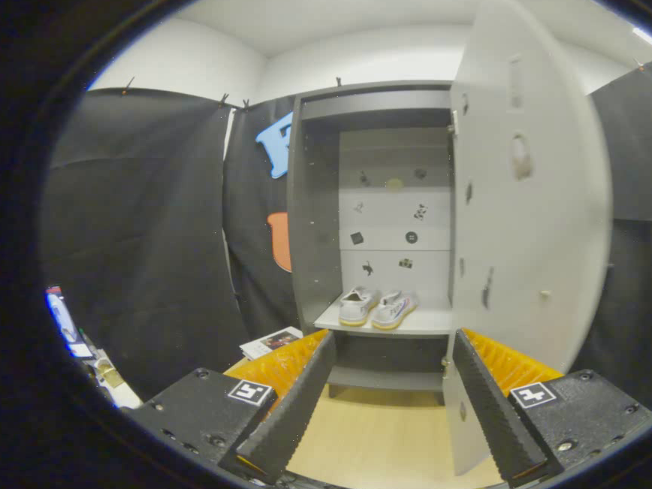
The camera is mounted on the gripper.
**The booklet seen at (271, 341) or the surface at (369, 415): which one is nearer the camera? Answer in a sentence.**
Looking at the booklet seen at (271, 341) and the surface at (369, 415), what sits nearer the lens is the surface at (369, 415).

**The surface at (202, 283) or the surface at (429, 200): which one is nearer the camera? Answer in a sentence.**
Looking at the surface at (202, 283) and the surface at (429, 200), what sits nearer the lens is the surface at (429, 200).

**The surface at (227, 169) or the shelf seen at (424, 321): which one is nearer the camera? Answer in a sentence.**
Looking at the surface at (227, 169) and the shelf seen at (424, 321), what sits nearer the lens is the shelf seen at (424, 321).

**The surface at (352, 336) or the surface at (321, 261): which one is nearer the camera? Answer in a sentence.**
Looking at the surface at (352, 336) and the surface at (321, 261), what sits nearer the lens is the surface at (321, 261).

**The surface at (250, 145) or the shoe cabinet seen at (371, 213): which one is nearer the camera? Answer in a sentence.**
Looking at the surface at (250, 145) and the shoe cabinet seen at (371, 213), what sits nearer the lens is the shoe cabinet seen at (371, 213).

